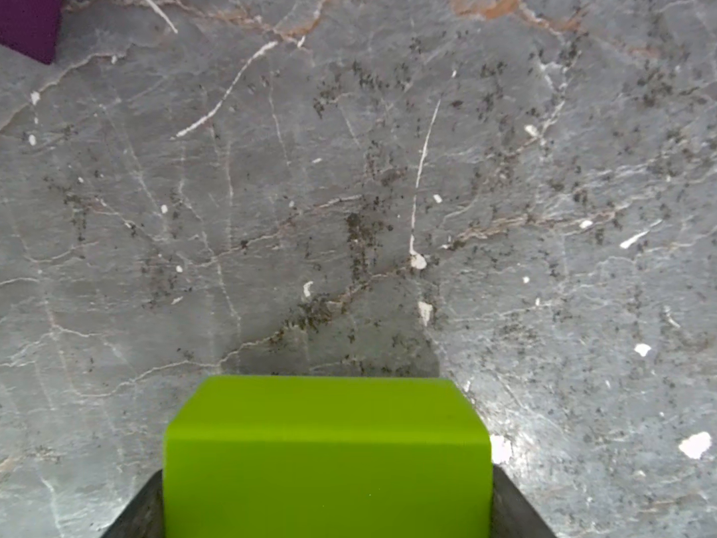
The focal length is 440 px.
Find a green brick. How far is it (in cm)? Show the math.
Pixel: (330, 479)
Endpoints: (163, 483), (491, 488)
Apparent span = √((491 - 163)² + (488 - 483)²) = 328 px
True span ≈ 5.9 cm
Distance from the camera = focal length × true span / apparent span = 440 × 5.9 / 328 = 7.9 cm
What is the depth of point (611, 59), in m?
0.106
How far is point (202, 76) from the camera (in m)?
0.109
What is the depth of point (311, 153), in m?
0.109
